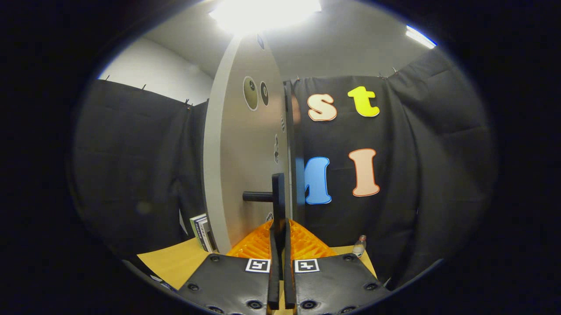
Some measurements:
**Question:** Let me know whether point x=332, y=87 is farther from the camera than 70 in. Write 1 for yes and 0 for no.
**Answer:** 0

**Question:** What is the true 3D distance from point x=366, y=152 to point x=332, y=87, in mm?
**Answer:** approximately 585 mm

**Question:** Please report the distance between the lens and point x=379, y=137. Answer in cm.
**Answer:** approximately 77 cm

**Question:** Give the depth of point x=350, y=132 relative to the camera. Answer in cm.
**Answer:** approximately 82 cm

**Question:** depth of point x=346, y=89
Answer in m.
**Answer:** approximately 0.84 m

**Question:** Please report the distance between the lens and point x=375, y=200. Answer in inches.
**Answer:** approximately 29 in

